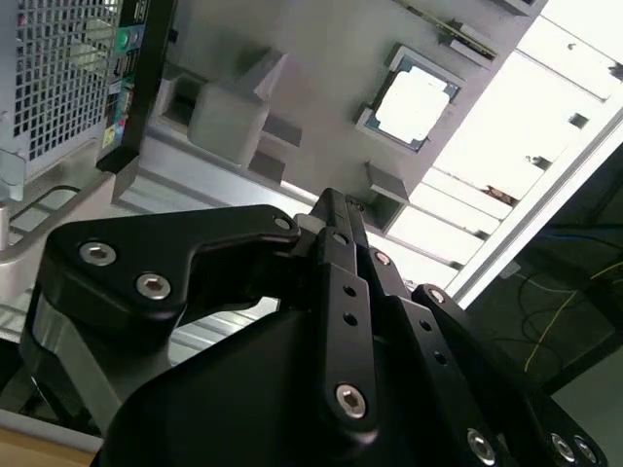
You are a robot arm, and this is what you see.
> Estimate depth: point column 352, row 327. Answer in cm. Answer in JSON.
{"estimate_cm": 8.3}
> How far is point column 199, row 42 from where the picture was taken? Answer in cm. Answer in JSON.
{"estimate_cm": 27.6}
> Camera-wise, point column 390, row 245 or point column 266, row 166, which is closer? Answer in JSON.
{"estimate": "point column 266, row 166"}
